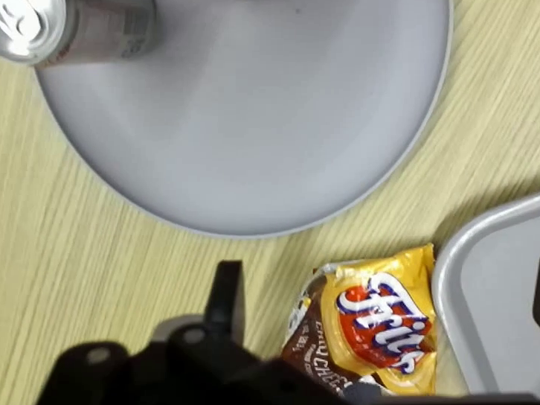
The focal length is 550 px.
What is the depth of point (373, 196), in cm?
36.9
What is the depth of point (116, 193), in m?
0.371
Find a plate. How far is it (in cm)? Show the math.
Location: (245, 129)
Edges: (45, 96), (436, 96)
Size in pixels = 436 − 45 = 391 px
Physical size ≈ 25.3 cm
Distance = focal length × physical size ÷ size in pixels = 550 × 25.3 ÷ 391 = 35.6 cm
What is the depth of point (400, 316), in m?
0.369
